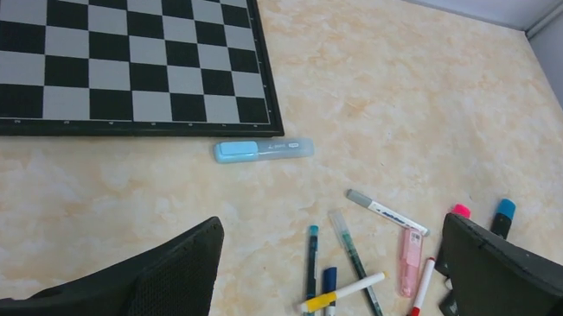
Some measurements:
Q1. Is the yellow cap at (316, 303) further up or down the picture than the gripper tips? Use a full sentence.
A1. The yellow cap at (316, 303) is further down in the picture.

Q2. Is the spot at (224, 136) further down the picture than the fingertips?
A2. No.

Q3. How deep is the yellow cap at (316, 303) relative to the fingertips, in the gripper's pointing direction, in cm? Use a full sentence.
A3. The axial distance from the jaws to the yellow cap at (316, 303) is 6.0 cm.

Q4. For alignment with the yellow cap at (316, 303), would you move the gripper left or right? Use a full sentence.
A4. Compared with the jaws, the yellow cap at (316, 303) is off to the left.

